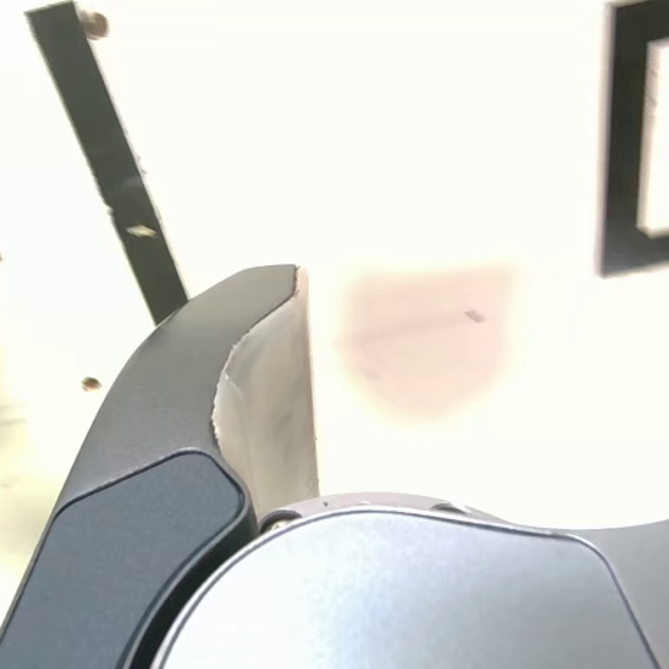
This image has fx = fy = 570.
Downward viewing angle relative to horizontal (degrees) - 59 deg
